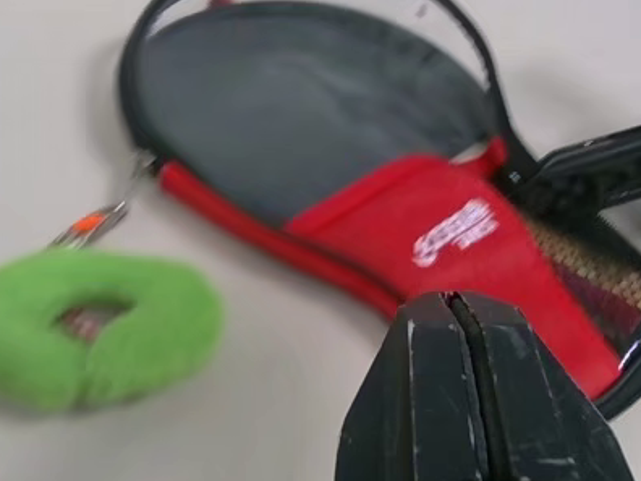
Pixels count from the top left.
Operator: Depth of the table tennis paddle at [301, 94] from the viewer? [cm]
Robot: About 29.7 cm.
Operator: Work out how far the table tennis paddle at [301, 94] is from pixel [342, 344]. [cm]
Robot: About 12.9 cm.
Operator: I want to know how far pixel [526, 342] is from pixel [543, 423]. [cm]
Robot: About 1.3 cm.
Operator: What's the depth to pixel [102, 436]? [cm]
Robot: About 18.4 cm.
